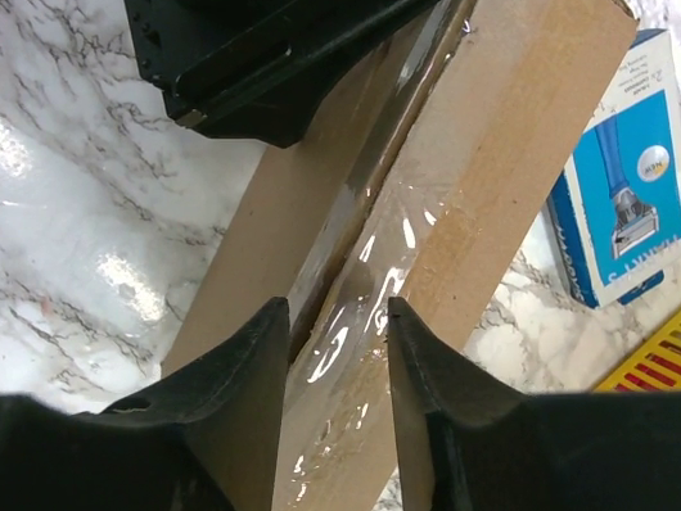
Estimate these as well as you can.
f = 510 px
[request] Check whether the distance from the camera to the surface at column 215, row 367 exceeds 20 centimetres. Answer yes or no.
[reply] no
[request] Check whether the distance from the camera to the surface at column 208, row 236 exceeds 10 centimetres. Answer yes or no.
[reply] yes
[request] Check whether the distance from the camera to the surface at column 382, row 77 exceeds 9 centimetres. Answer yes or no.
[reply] yes
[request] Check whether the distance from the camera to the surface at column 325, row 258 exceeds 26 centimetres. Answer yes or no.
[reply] no
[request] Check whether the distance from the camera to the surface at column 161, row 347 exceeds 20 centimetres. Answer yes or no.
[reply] yes
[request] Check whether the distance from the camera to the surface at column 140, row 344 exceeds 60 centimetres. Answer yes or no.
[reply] no
